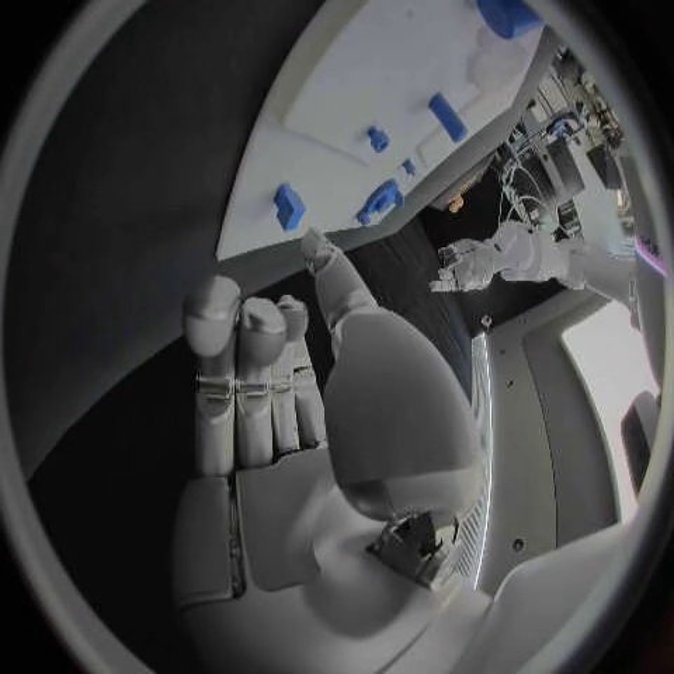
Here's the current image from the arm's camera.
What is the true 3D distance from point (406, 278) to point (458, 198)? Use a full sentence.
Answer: distance from point (406, 278) to point (458, 198) is roughly 108cm
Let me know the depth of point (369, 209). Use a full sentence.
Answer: The camera's distance to point (369, 209) comes out to 27cm.
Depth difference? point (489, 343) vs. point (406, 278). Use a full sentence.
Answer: The front-to-back separation from point (406, 278) back to point (489, 343) is 69cm.
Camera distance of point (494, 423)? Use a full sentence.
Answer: In camera coordinates, point (494, 423) has a depth of 134cm.
